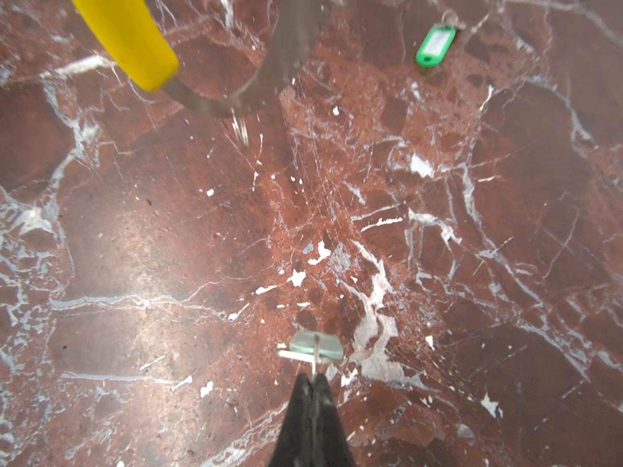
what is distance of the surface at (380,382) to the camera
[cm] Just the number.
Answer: 16.5
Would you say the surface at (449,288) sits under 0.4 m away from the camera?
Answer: yes
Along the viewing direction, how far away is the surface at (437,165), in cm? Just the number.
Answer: 20.7
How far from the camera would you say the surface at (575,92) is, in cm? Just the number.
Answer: 23.9
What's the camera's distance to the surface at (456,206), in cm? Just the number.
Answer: 20.0
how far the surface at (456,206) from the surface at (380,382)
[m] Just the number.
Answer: 0.130
